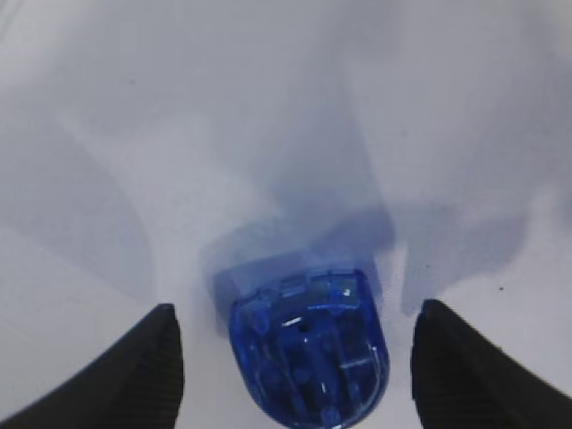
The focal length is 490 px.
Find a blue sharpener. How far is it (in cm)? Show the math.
Position in the image: (308, 346)
Opposite edges: (241, 374), (381, 332)
Size in pixels = √((381 − 241)² + (374 − 332)²) = 146 px
Physical size ≈ 3.6 cm
Distance from the camera = focal length × physical size / size in pixels = 490 × 3.6 / 146 = 12.1 cm
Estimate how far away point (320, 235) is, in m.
0.126
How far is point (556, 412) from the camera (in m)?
0.073
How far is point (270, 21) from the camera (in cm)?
10.7
